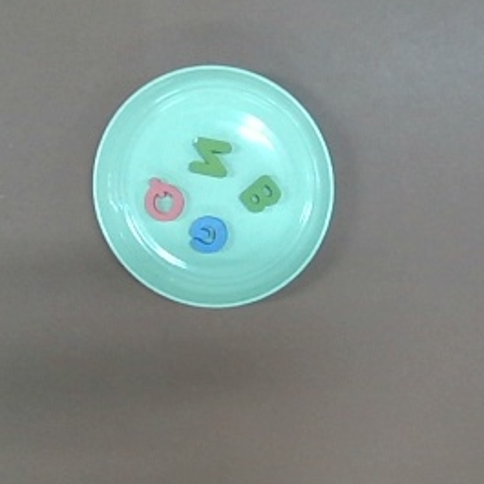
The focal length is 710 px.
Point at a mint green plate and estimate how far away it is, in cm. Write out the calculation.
Pixel: (212, 170)
Opposite edges: (94, 186), (333, 186)
Size in the image = 333 - 94 = 239 px
True size ~ 19.7 cm
Depth = focal length * true size / size in the image = 710 * 19.7 / 239 = 58.5 cm
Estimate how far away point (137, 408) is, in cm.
64.4
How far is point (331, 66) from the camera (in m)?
0.585
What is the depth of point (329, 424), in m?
0.642
